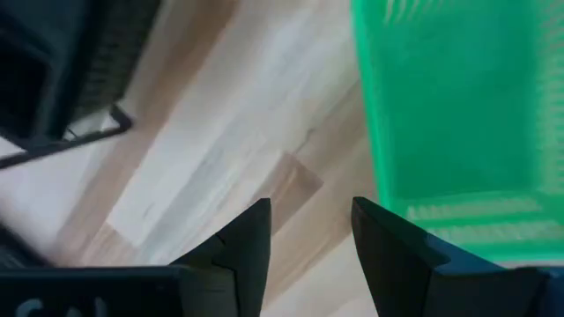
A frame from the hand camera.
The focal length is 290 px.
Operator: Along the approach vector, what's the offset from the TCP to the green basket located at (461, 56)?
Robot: Looks like 9.5 centimeters.
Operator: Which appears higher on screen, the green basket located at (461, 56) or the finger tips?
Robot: In the photo, the green basket located at (461, 56) appears higher than the finger tips.
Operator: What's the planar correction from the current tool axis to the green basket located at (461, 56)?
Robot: You'd move 10.1 centimeters to the right and 5.7 centimeters up.
